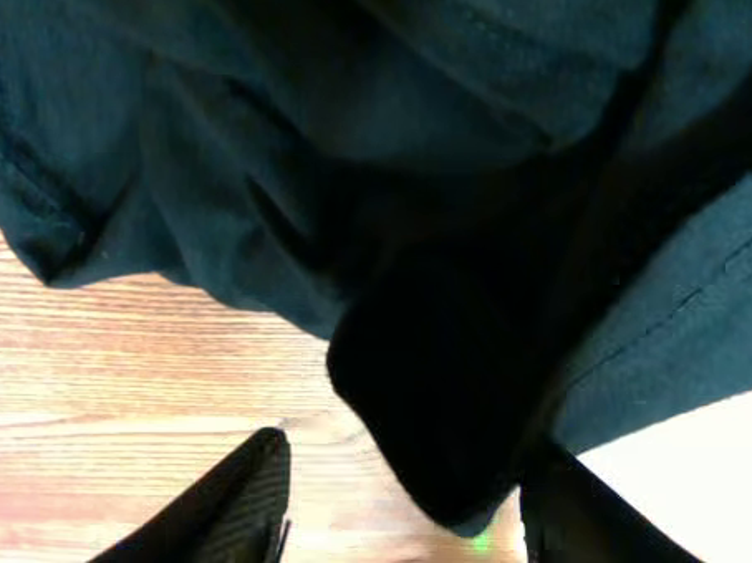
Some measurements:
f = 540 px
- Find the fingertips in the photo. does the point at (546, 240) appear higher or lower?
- Higher.
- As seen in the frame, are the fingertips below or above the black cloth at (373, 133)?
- Below.
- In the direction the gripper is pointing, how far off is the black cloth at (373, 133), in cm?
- About 4.3 cm.
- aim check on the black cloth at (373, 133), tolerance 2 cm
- No.
